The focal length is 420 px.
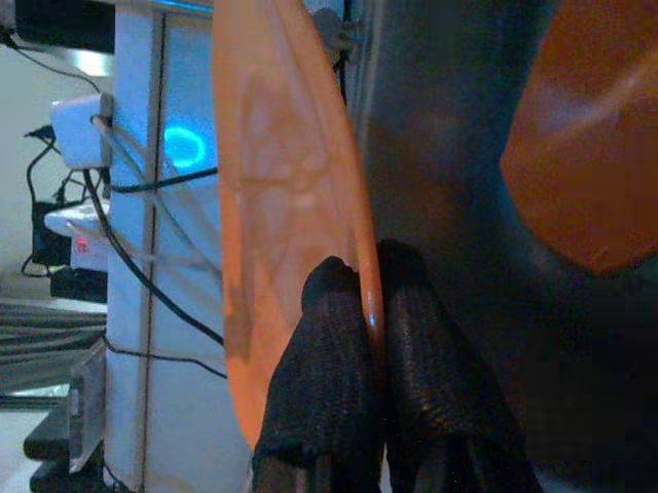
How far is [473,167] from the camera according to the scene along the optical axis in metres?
0.386

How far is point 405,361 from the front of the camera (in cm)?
6.5

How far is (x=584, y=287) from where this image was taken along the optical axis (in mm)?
301

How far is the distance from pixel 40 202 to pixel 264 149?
1.333ft

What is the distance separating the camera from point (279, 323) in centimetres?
19.9

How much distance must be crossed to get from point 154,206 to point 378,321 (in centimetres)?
42.3

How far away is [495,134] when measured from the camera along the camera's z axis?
385mm

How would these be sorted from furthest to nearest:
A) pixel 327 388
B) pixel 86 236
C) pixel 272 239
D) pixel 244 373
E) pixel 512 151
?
1. pixel 86 236
2. pixel 512 151
3. pixel 244 373
4. pixel 272 239
5. pixel 327 388

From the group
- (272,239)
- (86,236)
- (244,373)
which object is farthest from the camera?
(86,236)

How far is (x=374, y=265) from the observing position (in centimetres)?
7.7

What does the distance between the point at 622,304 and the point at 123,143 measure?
450 mm

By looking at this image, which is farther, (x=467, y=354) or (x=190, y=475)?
(x=190, y=475)

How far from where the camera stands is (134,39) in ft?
1.318

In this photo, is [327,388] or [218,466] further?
[218,466]

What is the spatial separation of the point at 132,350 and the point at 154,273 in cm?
8.6

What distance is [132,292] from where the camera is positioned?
0.434m

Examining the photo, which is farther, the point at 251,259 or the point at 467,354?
the point at 251,259

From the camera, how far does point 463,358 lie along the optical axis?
0.063m

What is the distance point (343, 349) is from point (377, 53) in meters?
0.361

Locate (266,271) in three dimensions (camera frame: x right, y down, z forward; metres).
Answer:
(-0.033, 0.012, 0.207)

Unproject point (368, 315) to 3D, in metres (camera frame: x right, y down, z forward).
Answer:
(0.006, 0.012, 0.073)

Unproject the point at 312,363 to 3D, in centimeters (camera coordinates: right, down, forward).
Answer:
(-0.3, 1.8, 6.4)

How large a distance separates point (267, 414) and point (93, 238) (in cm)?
45.8
